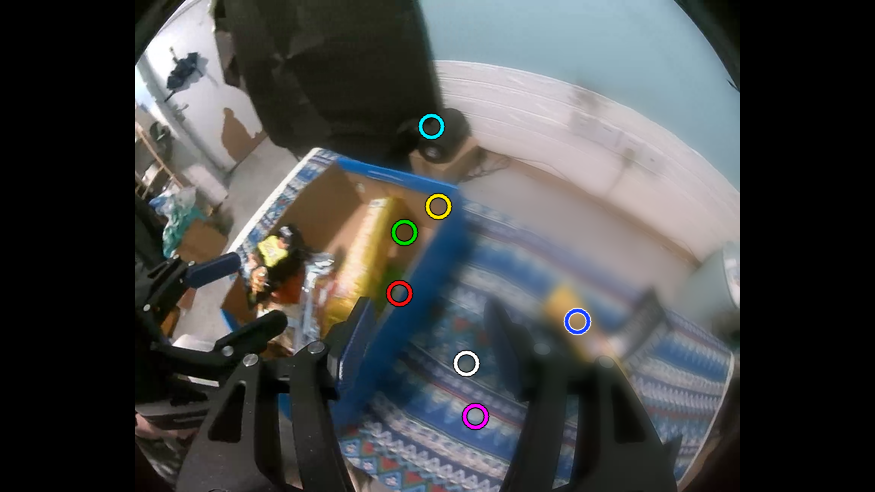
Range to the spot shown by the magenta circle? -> around 21.7 centimetres
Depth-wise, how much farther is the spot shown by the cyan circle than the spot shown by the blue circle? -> around 54.6 centimetres
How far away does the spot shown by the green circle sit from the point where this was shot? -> around 37.0 centimetres
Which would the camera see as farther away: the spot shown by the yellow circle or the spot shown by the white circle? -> the spot shown by the yellow circle
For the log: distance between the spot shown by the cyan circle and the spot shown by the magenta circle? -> around 84.0 centimetres
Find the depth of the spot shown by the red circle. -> around 20.2 centimetres
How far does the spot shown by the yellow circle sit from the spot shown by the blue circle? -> around 22.5 centimetres
